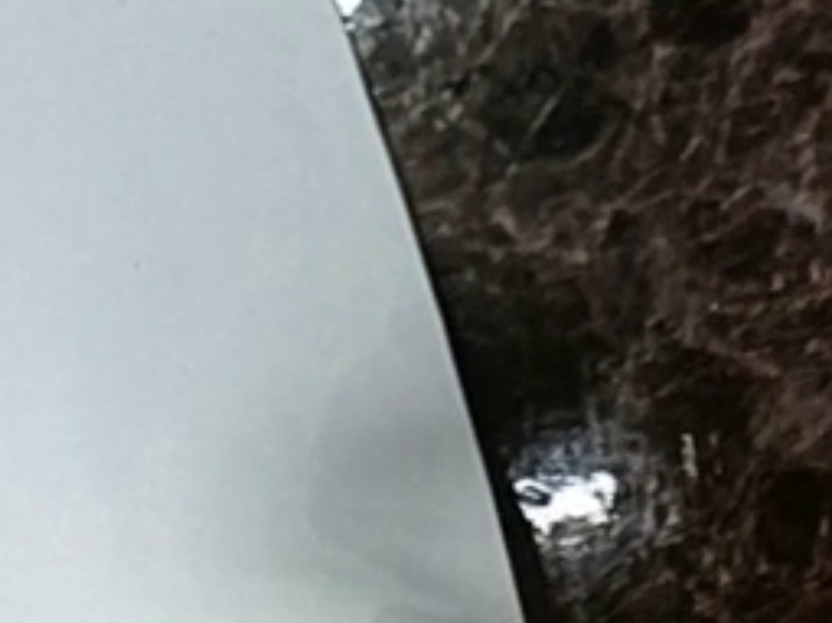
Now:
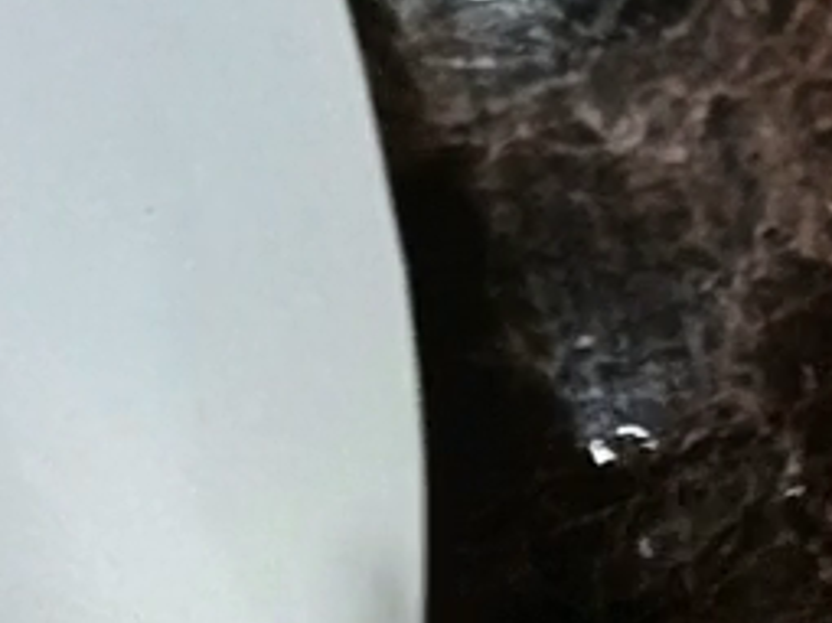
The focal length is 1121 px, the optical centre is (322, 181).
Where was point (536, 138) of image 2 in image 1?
[457, 237]
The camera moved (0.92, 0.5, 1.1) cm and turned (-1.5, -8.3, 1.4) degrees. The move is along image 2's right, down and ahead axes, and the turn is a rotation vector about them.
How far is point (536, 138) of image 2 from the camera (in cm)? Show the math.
Match in image 1: (457, 237)
Lens distortion: small
Without the rotation = (457, 237) rotated by (1.5, 8.3, -1.4) degrees = (627, 203)
Shift in x = 627 - 536 = 91 px
Pixels from centre = 627 - 322 = 305 px
Depth = (focal length * move right - pixels from centre * move ahead) / shift = (1121 * 0.92 - 305 * 1.1) / 91 = (1031.32 - 335.5) / 91 = 695.82 / 91 = 7.6 cm
